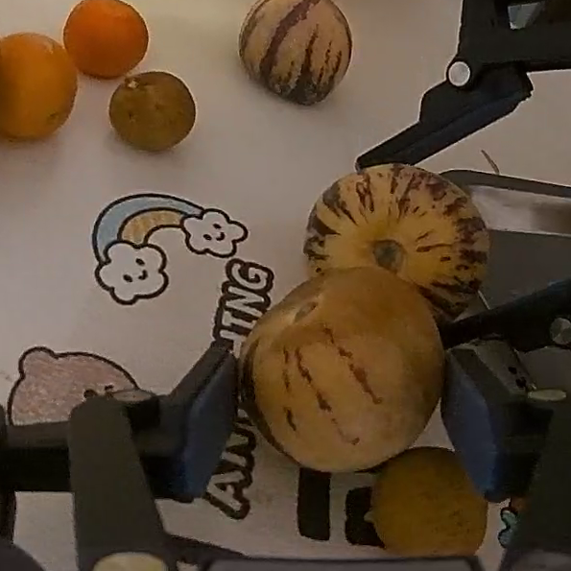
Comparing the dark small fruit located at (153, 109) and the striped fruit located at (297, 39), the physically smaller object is the dark small fruit.
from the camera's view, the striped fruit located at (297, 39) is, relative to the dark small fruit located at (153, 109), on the right.
